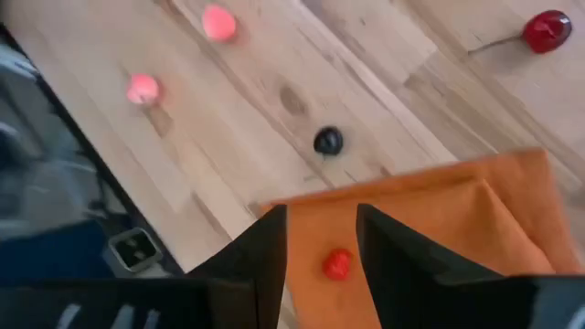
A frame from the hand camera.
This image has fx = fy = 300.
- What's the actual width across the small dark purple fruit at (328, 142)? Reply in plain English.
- Looks like 2.4 centimetres.
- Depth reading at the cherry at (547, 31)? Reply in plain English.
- The depth is 17.3 centimetres.
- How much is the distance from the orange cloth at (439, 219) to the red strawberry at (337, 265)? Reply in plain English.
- Approximately 9.1 centimetres.
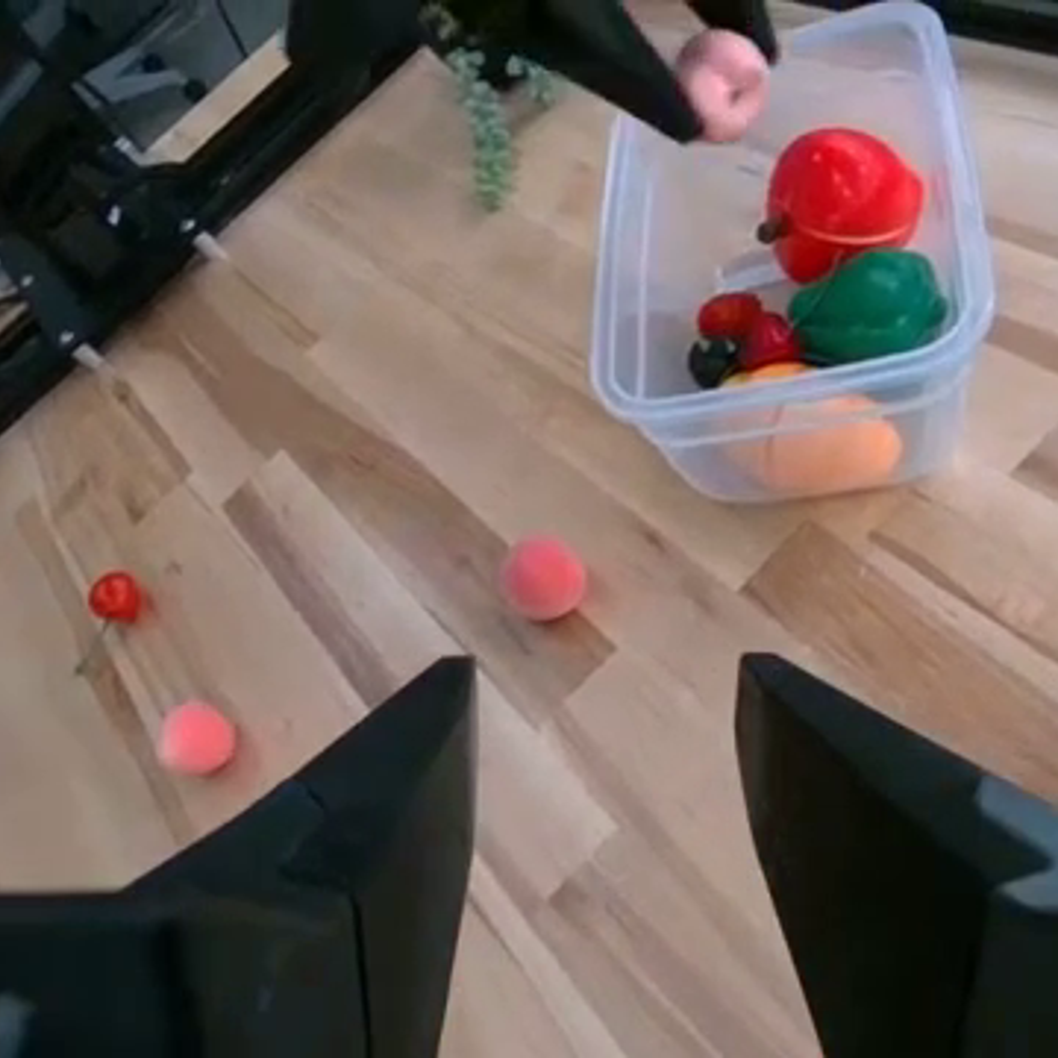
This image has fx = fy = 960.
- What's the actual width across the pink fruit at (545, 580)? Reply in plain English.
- Looks like 3.1 centimetres.
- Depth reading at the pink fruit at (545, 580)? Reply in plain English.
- The depth is 36.3 centimetres.
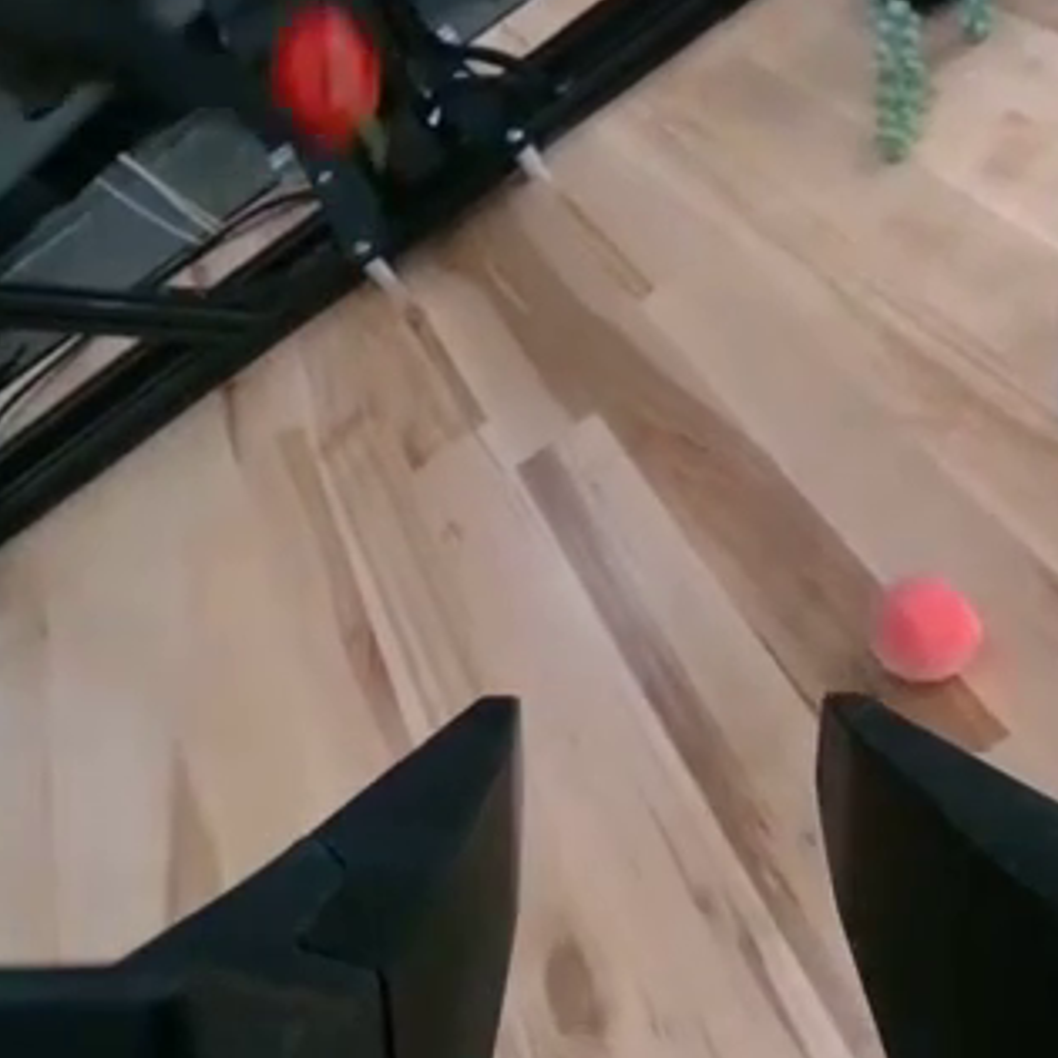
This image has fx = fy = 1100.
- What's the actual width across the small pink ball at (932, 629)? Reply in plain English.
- Looks like 3.2 centimetres.
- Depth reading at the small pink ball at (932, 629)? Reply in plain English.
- The depth is 33.0 centimetres.
